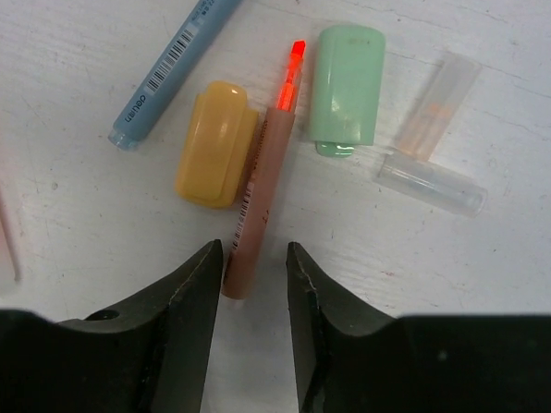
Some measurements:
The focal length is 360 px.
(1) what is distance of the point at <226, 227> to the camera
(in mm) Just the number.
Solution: 148
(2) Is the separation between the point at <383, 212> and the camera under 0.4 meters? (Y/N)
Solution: Y
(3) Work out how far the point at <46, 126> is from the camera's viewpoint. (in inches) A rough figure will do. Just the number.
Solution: 6
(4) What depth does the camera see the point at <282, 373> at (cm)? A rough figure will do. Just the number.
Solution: 16
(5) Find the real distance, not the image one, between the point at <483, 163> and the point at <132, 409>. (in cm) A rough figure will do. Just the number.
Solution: 15
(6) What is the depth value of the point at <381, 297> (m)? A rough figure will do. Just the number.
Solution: 0.15
